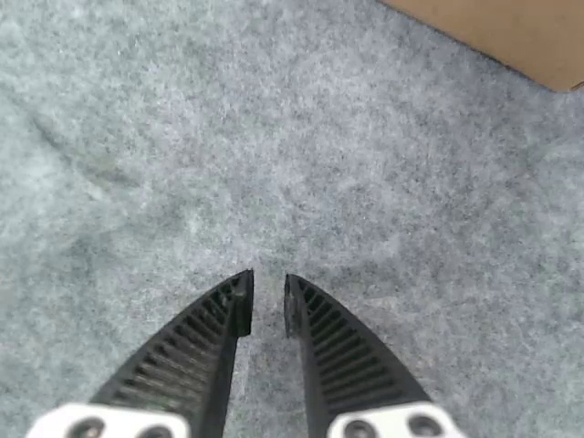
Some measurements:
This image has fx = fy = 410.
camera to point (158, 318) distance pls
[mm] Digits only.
142

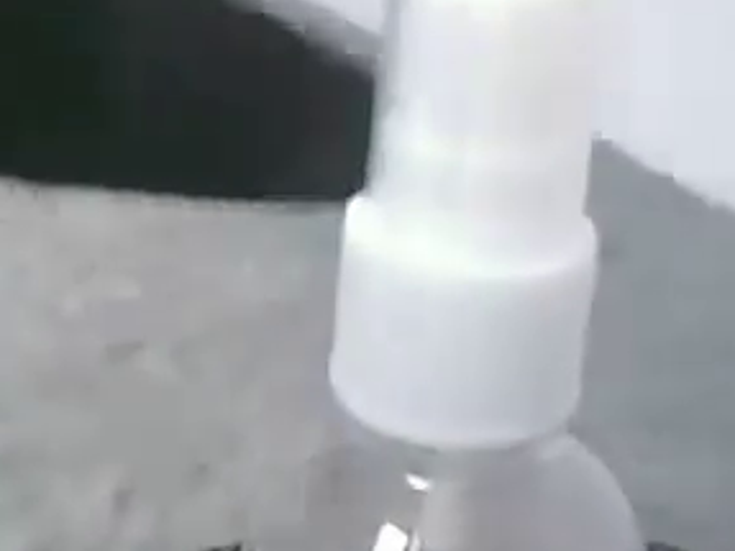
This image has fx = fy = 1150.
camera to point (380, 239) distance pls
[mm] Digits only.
98

